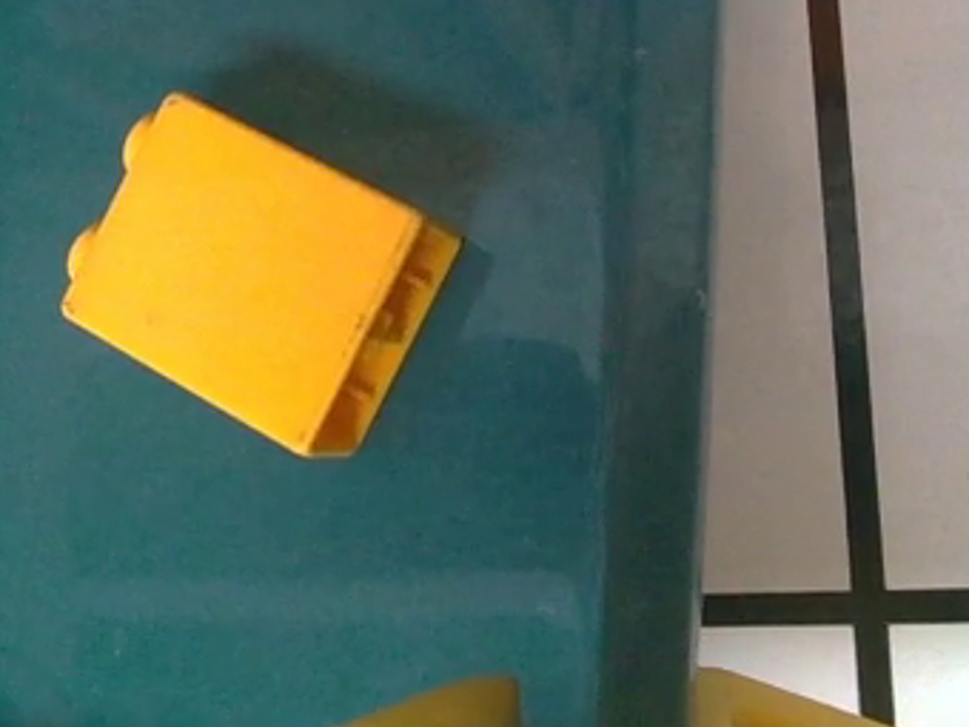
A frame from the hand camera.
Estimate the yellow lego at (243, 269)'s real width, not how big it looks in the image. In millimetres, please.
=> About 41 mm
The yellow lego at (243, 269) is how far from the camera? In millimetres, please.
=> About 136 mm
